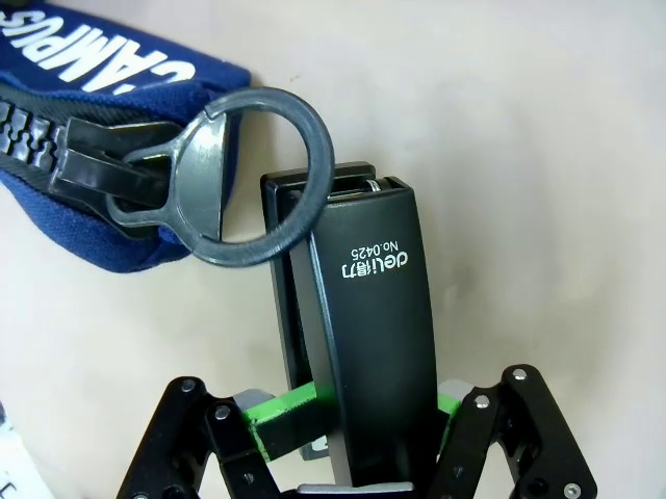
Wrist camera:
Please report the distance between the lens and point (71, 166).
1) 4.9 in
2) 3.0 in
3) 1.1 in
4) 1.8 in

2

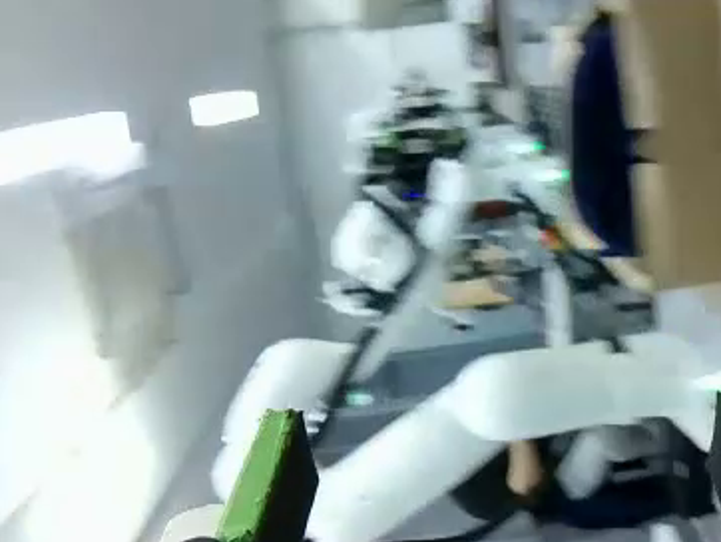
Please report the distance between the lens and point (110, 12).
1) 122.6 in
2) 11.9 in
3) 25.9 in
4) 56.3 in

1

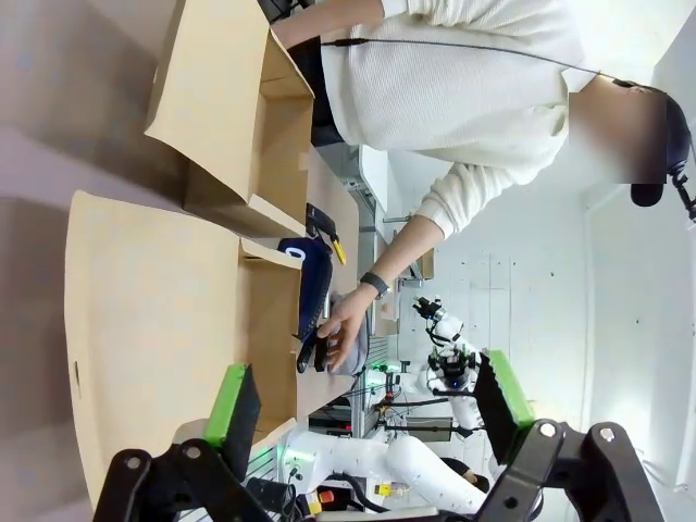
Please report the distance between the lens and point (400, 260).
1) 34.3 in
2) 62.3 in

1

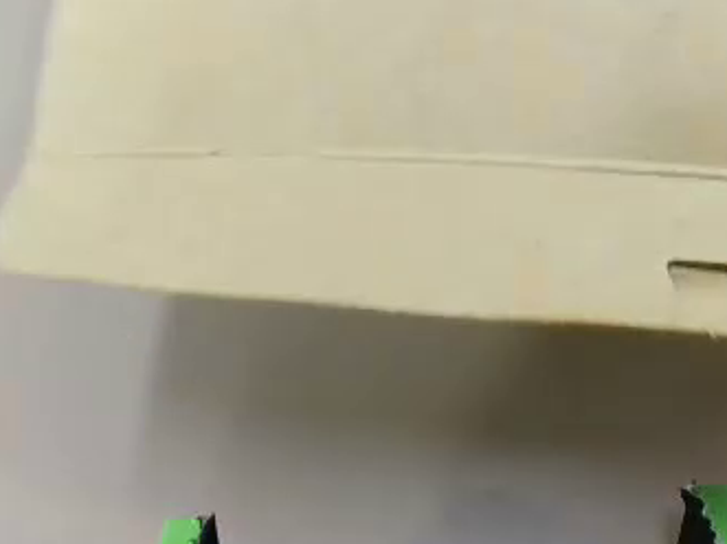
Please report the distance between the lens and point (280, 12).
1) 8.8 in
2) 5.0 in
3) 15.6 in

2

